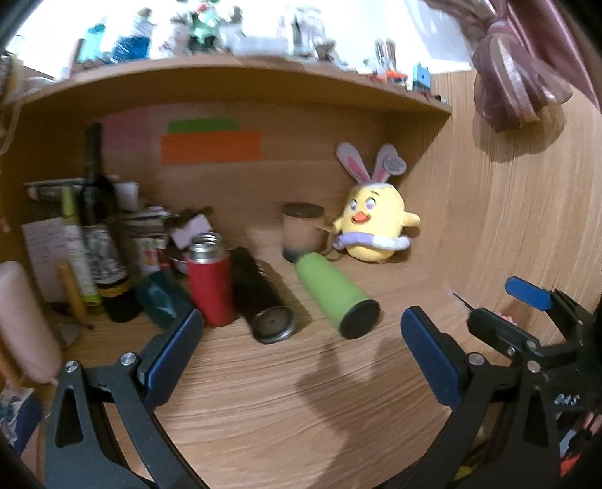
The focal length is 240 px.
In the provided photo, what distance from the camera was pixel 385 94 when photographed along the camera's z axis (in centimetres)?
31.4

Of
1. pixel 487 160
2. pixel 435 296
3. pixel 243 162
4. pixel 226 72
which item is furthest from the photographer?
pixel 243 162

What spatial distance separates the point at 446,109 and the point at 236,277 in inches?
19.27

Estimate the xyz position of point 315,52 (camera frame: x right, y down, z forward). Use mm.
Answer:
(18, -240, 226)

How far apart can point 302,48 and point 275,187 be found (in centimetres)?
31.1

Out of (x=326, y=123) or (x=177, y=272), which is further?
(x=326, y=123)

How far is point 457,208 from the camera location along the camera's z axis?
38.9cm

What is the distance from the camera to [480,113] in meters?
0.25

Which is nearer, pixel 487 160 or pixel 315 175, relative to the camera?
pixel 487 160

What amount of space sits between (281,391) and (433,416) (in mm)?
176

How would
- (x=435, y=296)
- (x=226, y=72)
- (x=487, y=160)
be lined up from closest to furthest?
(x=226, y=72) → (x=487, y=160) → (x=435, y=296)

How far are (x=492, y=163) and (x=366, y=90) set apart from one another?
9.95 inches

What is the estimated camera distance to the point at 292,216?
0.47 metres

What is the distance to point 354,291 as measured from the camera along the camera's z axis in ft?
1.01

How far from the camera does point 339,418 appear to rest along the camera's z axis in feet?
0.64

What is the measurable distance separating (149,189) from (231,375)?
384mm

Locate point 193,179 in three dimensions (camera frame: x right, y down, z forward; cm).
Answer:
(-21.8, -13.1, 43.5)

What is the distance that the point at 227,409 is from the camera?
0.20m

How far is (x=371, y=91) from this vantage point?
30.7 cm

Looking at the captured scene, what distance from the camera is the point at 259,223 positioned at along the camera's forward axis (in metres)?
0.53

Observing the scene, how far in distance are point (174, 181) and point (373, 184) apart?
1.390 ft

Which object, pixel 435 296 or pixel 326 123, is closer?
pixel 435 296

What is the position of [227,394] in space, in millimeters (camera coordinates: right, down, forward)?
(-81, 165, 214)
